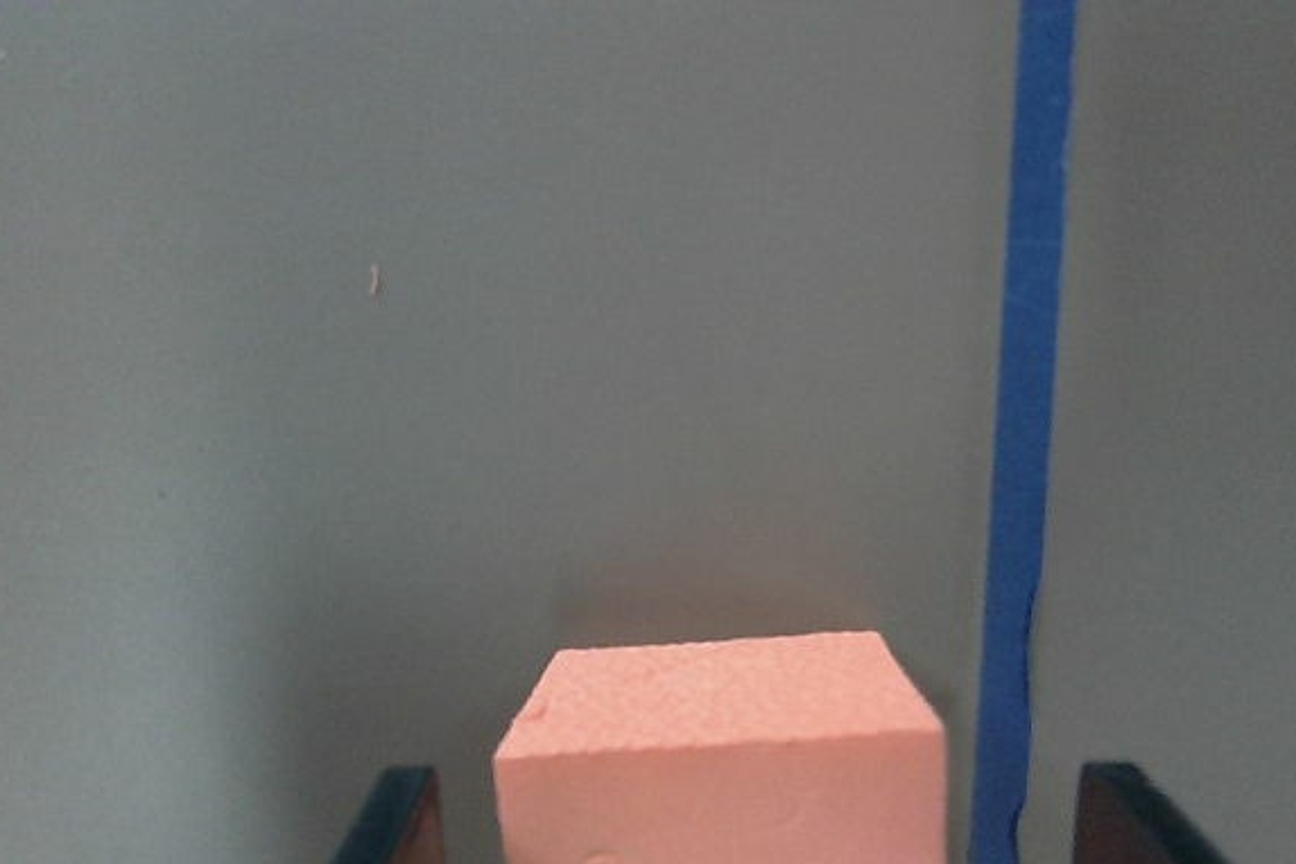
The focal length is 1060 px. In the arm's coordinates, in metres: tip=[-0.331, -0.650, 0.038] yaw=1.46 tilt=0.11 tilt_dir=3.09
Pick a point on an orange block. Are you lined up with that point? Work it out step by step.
Orange block: at (722, 813)
Going straight down, the gripper lands at: (755, 796)
Gap right in the picture ~ -0.005 m
Gap up in the picture ~ 0.008 m
Picture right, in the arm's axes = (cos(yaw), sin(yaw)) = (cos(1.46), sin(1.46)) = (0.111, 0.994)
Picture up, in the arm's axes = (-sin(yaw), cos(yaw)) = (-0.994, 0.111)
Move = gap right * picture right + gap up * picture up = -0.005 * (0.111, 0.994) + 0.008 * (-0.994, 0.111) = (-0.009, -0.004) m
New position = tip + move = (-0.331, -0.650) + (-0.009, -0.004) = (-0.340, -0.654) m
Length of the move = sqrt((-0.009)**2 + (-0.004)**2) = 0.010 m
Lined up (within 0.02 m)? 0.010 < 0.02, so yes
